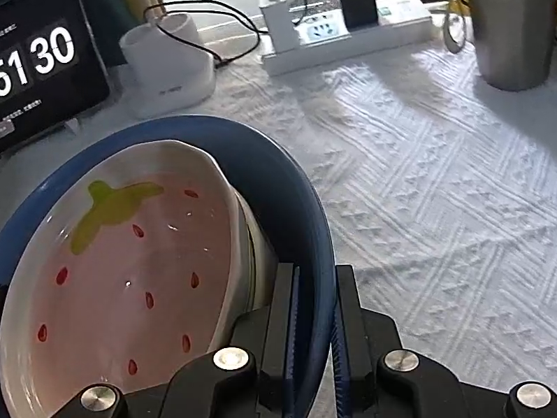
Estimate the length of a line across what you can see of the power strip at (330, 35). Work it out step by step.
Actual size ≈ 18.9 cm
Endpoints: (261, 52), (430, 13)
Size in the image = √((430 − 261)² + (52 − 13)²) = 173 px
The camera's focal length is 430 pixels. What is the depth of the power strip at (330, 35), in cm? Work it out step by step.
Distance = focal length × actual size / size in the image = 430 × 18.9 / 173 = 47.0 cm
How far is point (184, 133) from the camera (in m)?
0.17
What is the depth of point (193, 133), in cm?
16.9
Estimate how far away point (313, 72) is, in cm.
44.6
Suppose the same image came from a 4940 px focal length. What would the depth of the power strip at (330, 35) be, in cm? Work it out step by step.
Distance = focal length × actual size / size in the image = 4940 × 18.9 / 173 = 539.7 cm
